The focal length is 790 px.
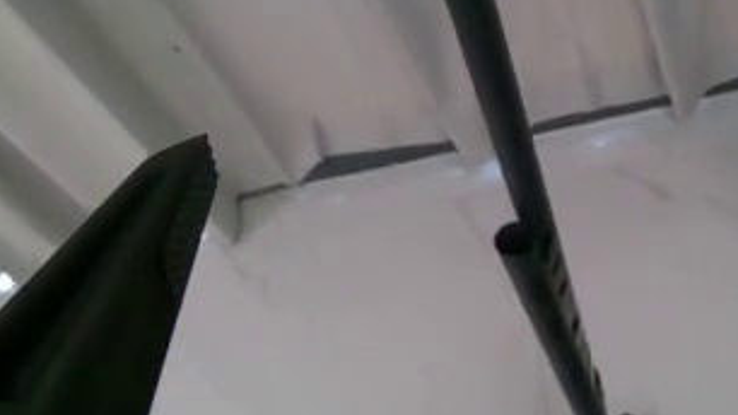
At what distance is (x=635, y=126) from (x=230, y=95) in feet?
2.493

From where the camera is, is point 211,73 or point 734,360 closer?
point 734,360

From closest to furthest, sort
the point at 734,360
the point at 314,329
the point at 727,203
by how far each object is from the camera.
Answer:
the point at 734,360 < the point at 727,203 < the point at 314,329

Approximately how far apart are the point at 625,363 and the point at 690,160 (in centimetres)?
40.7

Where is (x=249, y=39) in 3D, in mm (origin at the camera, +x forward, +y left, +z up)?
(1391, 203, 295)

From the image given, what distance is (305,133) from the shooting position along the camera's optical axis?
5.186ft

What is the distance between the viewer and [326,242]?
1529 millimetres

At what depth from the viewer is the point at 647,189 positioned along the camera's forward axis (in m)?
1.335

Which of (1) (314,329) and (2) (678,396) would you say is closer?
(2) (678,396)

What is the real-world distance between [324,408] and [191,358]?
304 millimetres

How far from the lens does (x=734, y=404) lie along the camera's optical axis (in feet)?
3.502

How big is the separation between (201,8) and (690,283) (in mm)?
923

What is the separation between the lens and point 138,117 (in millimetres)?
1431

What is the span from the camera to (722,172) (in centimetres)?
129.8

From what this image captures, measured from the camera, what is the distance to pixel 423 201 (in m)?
1.506

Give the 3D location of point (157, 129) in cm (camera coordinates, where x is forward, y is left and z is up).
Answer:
(146.6, 37.6, 14.4)

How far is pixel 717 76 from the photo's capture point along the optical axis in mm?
1370

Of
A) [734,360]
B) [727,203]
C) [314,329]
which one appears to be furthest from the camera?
[314,329]

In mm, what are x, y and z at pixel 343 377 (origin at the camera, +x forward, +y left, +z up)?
(1342, 37, -286)

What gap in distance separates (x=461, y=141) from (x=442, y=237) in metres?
0.189

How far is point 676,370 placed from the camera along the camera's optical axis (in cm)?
112.8

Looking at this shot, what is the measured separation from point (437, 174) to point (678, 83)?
481 millimetres
